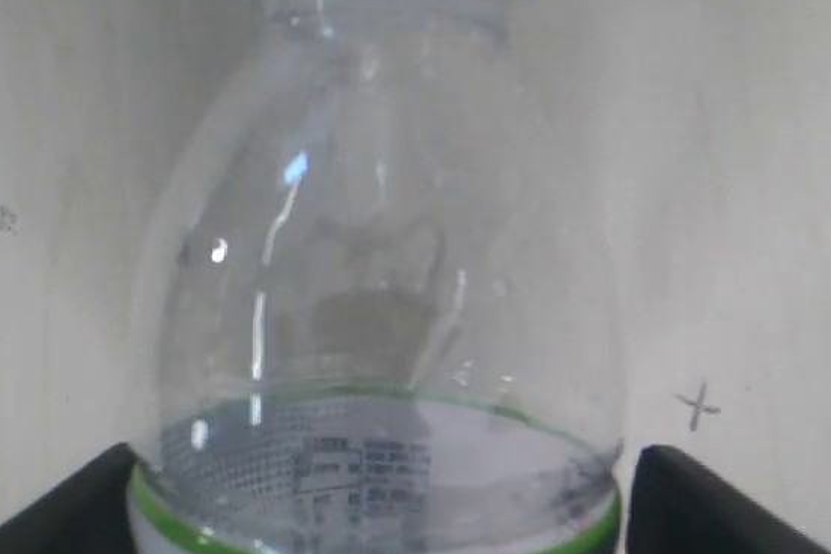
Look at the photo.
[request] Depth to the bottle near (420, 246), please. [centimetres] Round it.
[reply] 15
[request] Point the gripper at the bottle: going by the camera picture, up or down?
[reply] up
